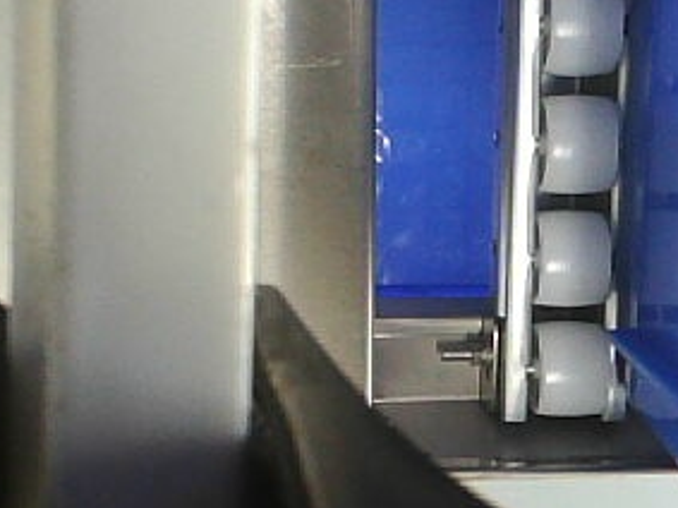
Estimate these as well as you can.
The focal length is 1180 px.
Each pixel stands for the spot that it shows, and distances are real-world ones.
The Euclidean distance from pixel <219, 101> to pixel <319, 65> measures 215 mm.
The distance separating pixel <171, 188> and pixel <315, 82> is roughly 216 mm.
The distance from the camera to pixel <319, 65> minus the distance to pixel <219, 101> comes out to 212 mm.
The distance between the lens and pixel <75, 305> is 90 mm.
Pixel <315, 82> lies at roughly 302 mm from the camera.
